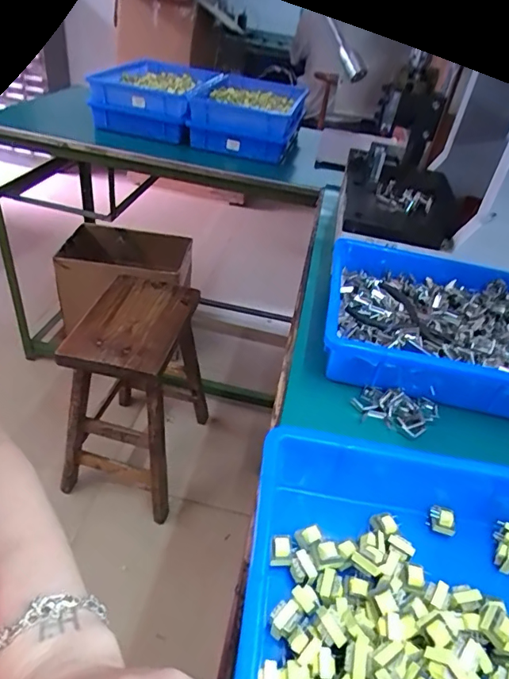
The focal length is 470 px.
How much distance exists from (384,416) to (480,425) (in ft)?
0.382

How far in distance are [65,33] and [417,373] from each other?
8.131 ft

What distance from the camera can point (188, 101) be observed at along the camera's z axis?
3.416 ft

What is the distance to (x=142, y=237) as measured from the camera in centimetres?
155.6

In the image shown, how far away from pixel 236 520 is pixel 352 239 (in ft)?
2.613

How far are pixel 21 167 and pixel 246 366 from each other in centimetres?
148.8

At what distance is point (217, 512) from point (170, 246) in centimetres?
84.9

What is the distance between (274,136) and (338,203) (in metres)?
0.319

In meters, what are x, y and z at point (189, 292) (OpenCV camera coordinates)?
(-0.149, -0.109, 1.089)

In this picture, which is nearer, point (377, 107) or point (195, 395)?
point (377, 107)

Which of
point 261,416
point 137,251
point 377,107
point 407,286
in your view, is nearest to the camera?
point 407,286

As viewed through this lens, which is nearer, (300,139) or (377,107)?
(377,107)

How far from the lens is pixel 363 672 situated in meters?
0.270

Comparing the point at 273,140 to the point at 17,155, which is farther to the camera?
the point at 17,155

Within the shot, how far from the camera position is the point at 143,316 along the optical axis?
39.94 inches

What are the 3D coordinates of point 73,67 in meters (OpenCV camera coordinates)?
(-0.859, -1.292, 2.240)

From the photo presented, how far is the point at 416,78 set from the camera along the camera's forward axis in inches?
25.35

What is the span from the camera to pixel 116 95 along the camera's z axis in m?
1.043

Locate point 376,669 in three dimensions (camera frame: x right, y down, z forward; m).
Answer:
(0.068, 0.185, 0.265)

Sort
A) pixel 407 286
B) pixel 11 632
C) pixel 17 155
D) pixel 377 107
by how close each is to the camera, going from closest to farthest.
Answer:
pixel 11 632 < pixel 407 286 < pixel 377 107 < pixel 17 155

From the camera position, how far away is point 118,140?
107.5 centimetres

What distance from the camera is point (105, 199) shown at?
158.8cm

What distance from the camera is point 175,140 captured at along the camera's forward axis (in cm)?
106.4
